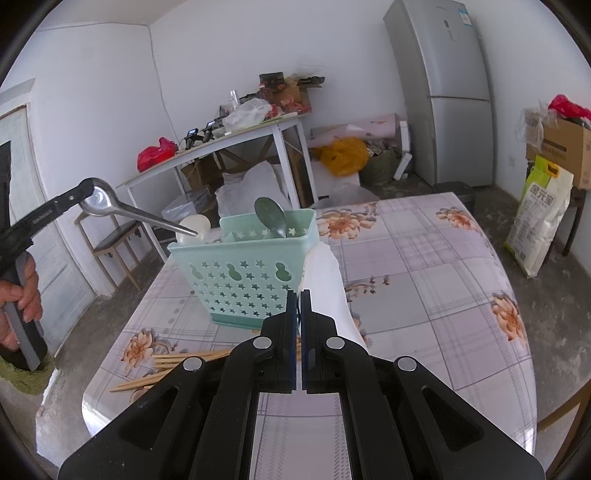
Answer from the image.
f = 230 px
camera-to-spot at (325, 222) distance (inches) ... 19.3
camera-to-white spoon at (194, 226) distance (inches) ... 12.0
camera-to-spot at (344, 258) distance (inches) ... 15.0
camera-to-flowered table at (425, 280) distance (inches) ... 11.4
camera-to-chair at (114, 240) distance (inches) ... 45.0
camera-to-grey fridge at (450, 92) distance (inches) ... 41.1
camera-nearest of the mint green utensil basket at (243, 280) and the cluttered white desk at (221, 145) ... mint green utensil basket
